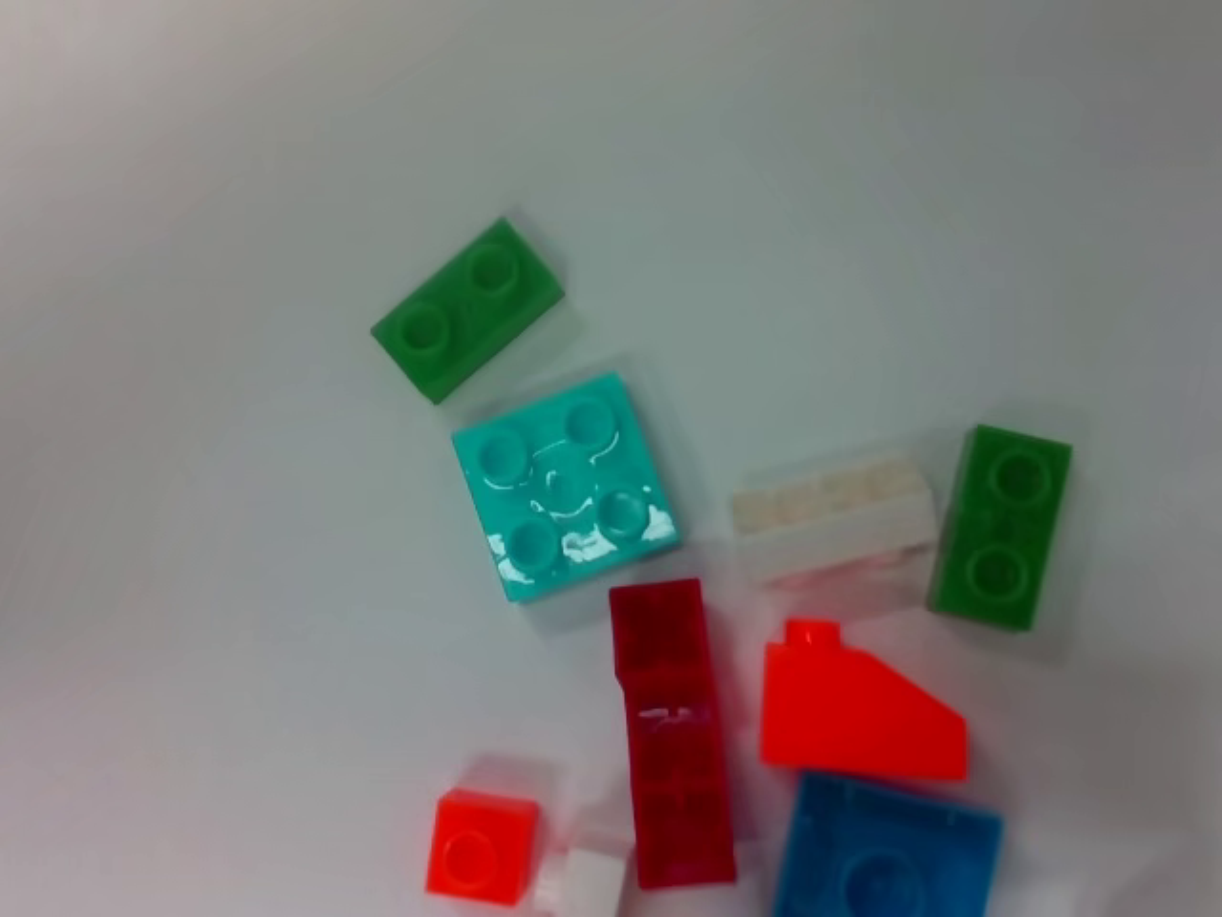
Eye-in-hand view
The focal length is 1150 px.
Question: Compared to the red sloped block at pixel (842, 711), is the green block at pixel (493, 287) more to the left or to the right in this photo?
Answer: Left.

Question: quick one: does the red sloped block at pixel (842, 711) move right or left to get to the turquoise block at pixel (562, 476)?
Answer: Left.

Question: Would a finger opening of 3 centimetres be too small for the green block at pixel (493, 287)?
Answer: No.

Question: Going by the photo, to move the red sloped block at pixel (842, 711) to where the small red block at pixel (482, 831) is, would you go right or left?
Answer: Left.

